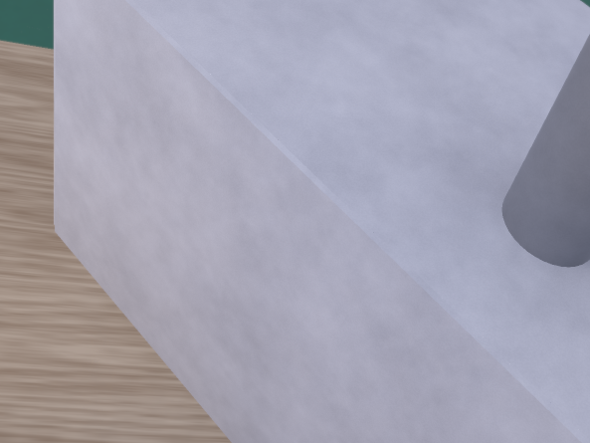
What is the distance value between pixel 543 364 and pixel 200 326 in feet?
0.865

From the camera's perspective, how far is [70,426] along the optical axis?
54.4 centimetres

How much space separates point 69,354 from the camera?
0.578 metres

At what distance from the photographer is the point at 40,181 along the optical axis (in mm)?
674

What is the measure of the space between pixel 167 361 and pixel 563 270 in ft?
1.113

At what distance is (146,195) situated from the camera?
0.489 metres

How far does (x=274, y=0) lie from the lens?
0.442 metres

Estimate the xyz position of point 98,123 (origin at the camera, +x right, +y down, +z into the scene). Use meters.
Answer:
(-0.131, -0.065, 0.495)

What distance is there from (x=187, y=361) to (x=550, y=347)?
309 mm

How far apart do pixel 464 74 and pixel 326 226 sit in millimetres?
153

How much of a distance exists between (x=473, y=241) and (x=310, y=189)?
84 mm

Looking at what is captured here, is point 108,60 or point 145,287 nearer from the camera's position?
point 108,60

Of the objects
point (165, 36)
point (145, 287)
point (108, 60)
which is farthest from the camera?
point (145, 287)

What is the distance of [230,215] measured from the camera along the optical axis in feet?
1.390

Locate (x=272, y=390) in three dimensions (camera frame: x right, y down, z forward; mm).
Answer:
(-15, 111, 480)

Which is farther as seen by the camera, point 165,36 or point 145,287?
point 145,287

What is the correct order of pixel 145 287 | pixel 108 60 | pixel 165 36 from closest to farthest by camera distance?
pixel 165 36 < pixel 108 60 < pixel 145 287

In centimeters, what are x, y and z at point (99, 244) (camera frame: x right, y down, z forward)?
(-15.4, 1.8, 58.4)

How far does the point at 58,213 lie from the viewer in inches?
24.42

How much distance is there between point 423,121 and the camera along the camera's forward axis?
40.5 cm

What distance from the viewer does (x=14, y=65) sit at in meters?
0.757

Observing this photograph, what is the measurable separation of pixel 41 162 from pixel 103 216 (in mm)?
169
